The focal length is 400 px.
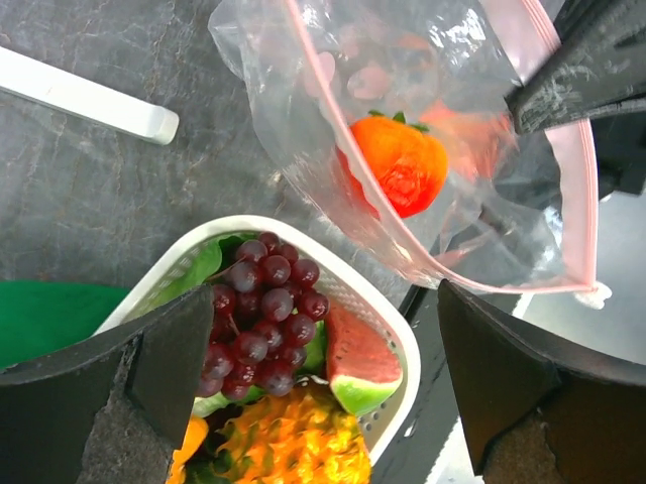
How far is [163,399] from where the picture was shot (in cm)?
10.3

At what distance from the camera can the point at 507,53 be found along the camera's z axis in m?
0.136

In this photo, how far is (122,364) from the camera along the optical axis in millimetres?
83

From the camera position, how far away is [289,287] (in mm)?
264

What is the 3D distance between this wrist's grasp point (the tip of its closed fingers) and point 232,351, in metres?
0.113

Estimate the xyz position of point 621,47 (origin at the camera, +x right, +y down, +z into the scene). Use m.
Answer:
(0.089, -0.060, 0.120)

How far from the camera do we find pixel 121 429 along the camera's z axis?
8.3 cm

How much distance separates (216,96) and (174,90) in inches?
1.47

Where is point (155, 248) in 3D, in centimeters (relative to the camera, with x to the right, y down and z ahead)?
(-15.8, 0.5, 36.1)

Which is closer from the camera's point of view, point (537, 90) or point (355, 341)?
point (537, 90)

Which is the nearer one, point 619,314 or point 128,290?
point 128,290

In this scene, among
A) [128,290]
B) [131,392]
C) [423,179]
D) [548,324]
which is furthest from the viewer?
[548,324]

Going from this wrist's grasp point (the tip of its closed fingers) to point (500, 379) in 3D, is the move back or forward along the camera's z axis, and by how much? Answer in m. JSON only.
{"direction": "back", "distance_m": 0.054}

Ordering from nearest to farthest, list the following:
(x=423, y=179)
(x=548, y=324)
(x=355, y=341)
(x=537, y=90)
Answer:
(x=537, y=90), (x=423, y=179), (x=355, y=341), (x=548, y=324)

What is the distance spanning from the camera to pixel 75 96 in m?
0.319

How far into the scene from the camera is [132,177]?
0.352 metres

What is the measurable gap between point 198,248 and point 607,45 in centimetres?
25.9

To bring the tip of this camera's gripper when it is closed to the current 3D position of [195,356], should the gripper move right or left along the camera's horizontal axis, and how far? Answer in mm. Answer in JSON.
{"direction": "left", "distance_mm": 42}

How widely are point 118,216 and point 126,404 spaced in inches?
12.15

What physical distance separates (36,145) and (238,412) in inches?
10.97

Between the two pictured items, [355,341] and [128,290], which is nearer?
[355,341]

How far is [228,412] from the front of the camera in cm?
30.4

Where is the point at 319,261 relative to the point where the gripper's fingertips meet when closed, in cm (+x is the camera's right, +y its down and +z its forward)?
(-0.6, -0.4, 16.3)

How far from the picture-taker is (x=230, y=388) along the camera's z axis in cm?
24.9

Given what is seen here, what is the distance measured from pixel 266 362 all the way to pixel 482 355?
0.171m

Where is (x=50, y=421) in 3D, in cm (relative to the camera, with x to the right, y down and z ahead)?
(-4.4, 2.8, 6.2)

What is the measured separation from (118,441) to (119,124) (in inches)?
12.36
